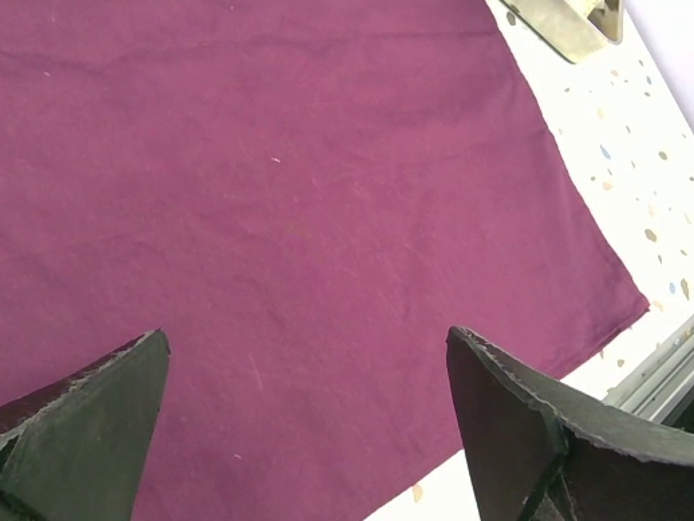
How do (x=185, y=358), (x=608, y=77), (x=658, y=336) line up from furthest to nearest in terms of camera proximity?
(x=608, y=77) > (x=658, y=336) > (x=185, y=358)

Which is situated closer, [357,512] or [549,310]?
[357,512]

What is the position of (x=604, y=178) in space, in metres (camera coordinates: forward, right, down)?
(0.537, 0.265, -0.084)

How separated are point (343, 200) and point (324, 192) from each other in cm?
1.4

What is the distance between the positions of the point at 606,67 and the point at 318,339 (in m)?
0.532

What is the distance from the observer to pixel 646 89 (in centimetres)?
66.1

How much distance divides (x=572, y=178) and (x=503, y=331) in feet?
0.676

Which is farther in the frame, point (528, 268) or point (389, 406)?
point (528, 268)

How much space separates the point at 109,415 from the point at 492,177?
0.385 meters

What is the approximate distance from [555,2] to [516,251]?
0.281m

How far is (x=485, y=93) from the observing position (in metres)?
0.470

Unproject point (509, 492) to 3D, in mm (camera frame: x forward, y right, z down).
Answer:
(100, 31, 44)

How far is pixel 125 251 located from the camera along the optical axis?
0.266 meters

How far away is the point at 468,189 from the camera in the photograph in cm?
41.7

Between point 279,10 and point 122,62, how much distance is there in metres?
0.130

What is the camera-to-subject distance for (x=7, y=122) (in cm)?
25.4

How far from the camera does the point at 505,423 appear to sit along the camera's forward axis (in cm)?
10.1

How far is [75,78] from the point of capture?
0.916ft

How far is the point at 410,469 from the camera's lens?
0.312m

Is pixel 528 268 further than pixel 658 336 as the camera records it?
No

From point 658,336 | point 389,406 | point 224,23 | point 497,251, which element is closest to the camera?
point 389,406

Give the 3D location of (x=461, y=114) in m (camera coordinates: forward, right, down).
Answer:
(0.441, 0.097, -0.124)

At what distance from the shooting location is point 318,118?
1.181 ft
